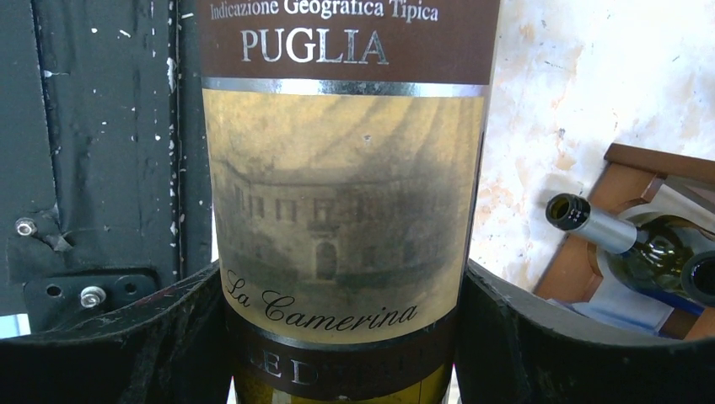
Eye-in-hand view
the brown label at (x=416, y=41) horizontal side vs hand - Right
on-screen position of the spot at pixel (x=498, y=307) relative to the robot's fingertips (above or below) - Below
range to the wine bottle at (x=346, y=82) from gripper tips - 9.6 centimetres
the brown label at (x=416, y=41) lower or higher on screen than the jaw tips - Higher
